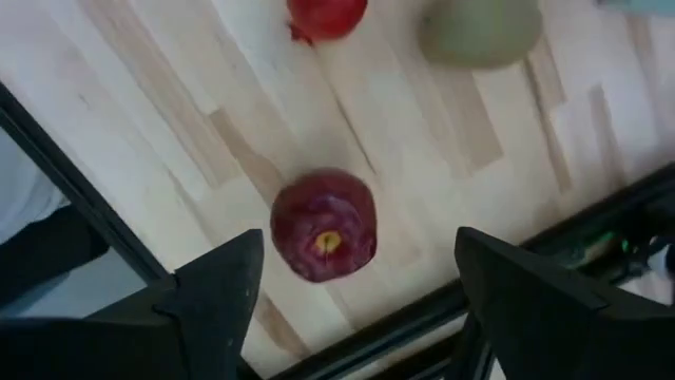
Input: Tell me which way, left or right, the TCP should go for the dark red apple at (321, 224).
[1] left [2] right
Output: 1
Input: For the TCP to reach the black frame rail at (443, 306), what translation is needed in the TCP frame?
[1] left: 8 centimeters, down: 14 centimeters and forward: 14 centimeters [2] left: 8 centimeters, up: 14 centimeters and forward: 14 centimeters [3] right: 8 centimeters, down: 14 centimeters and forward: 14 centimeters [4] right: 8 centimeters, up: 14 centimeters and forward: 14 centimeters
Output: 3
Input: what's the forward distance to the dark red apple at (321, 224) from the fingertips along the gripper's axis
[1] 7 centimeters [2] 20 centimeters [3] 12 centimeters [4] 33 centimeters
Output: 1
